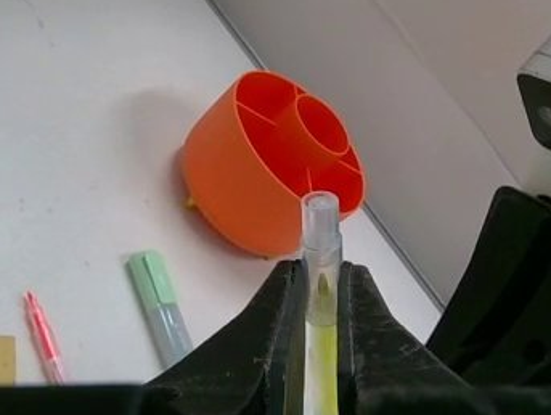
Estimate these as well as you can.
Input: Is the point at x=166, y=150 nearer than 100 cm to the camera or not?
Output: yep
Input: Depth of the point at x=436, y=206 from the viewer?
Output: Estimated at 78.2 cm.
Input: Which of these two is further from the camera: the point at x=53, y=269, the point at x=204, y=23?
Output: Farther: the point at x=204, y=23
